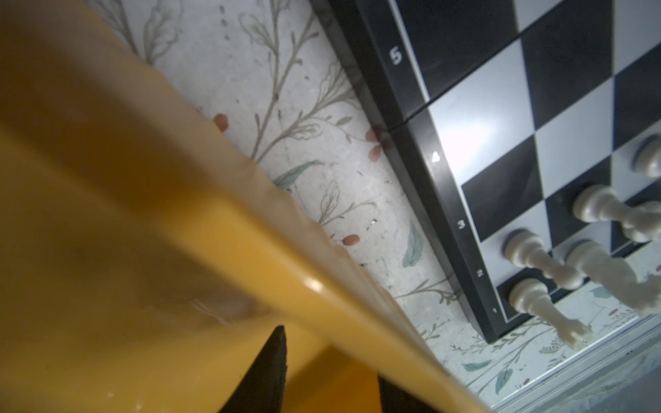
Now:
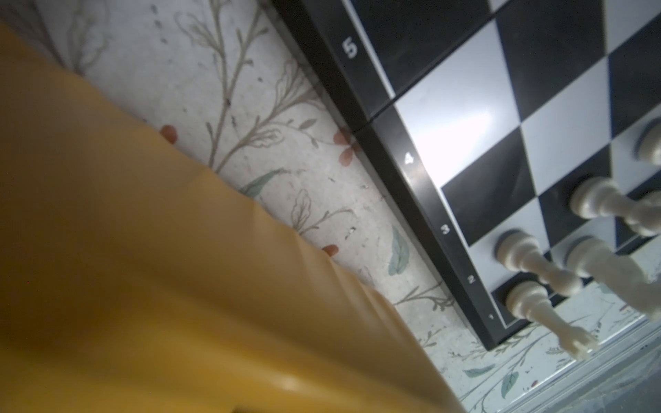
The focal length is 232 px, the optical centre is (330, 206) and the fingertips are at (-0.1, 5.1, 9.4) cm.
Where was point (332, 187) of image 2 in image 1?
[360, 180]
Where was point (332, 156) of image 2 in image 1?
[362, 151]
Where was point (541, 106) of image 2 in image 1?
[554, 117]
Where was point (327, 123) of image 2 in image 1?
[362, 121]
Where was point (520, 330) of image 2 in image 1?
[518, 328]
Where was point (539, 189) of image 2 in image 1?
[546, 192]
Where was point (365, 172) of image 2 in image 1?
[390, 168]
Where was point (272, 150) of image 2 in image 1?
[310, 143]
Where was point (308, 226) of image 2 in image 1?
[335, 216]
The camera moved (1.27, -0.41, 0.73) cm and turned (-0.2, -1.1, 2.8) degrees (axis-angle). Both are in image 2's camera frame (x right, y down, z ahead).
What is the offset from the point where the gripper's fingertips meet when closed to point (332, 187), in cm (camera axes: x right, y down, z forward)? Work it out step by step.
In image 1: (360, 180)
Lens distortion: small
Corrected for the turn = (360, 180) rotated by (0.2, 1.1, -2.8) degrees = (363, 178)
Parallax in x = 363 − 332 = 31 px
Pixels from centre = 363 − 330 = 33 px
Depth = (focal length × move right − pixels from centre × move ahead) / parallax = (232 × 1.27 − 33 × 0.73) / 31 = (294.64 − 24.09) / 31 = 270.55 / 31 = 8.7 cm
Right of the camera = (x − centre x) × depth / focal length = (332 − 330) × 8.7 / 232 = 0.1 cm
Down from the camera = (y − centre y) × depth / focal length = (187 − 206) × 8.7 / 232 = -0.7 cm
Offset = (right, down, depth) − fingertips = (0.1, -0.7, 8.7) − (-0.1, 5.1, 9.4) = (0.2, -5.8, -0.7) cm
Between the fingers? no
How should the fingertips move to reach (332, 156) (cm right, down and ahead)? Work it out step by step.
In image 1: (362, 151)
Lens distortion: small
Corrected for the turn = (362, 151) rotated by (0.2, 1.1, -2.8) degrees = (364, 148)
Parallax in x = 364 − 332 = 32 px
Pixels from centre = 364 − 330 = 34 px
Depth = (focal length × move right − pixels from centre × move ahead) / parallax = (232 × 1.27 − 34 × 0.73) / 32 = (294.64 − 24.82) / 32 = 269.82 / 32 = 8.4 cm
Right of the camera = (x − centre x) × depth / focal length = (332 − 330) × 8.4 / 232 = 0.1 cm
Down from the camera = (y − centre y) × depth / focal length = (156 − 206) × 8.4 / 232 = -1.8 cm
Offset = (right, down, depth) − fingertips = (0.1, -1.8, 8.4) − (-0.1, 5.1, 9.4) = (0.2, -6.9, -1.0) cm
Between the fingers? no
